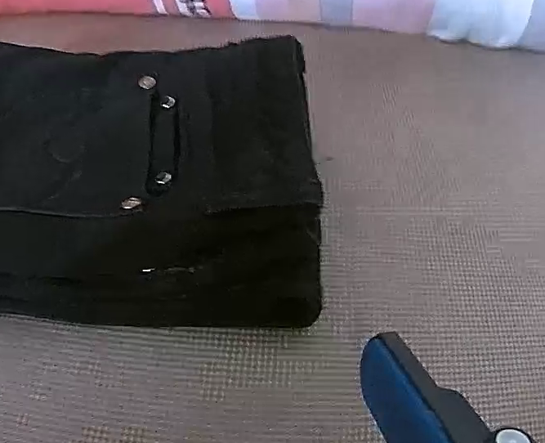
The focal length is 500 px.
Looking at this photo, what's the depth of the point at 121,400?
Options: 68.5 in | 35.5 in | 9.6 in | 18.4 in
9.6 in
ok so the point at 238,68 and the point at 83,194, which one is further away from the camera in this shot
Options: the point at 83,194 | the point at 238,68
the point at 238,68
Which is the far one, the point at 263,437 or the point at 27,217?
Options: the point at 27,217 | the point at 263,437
the point at 27,217
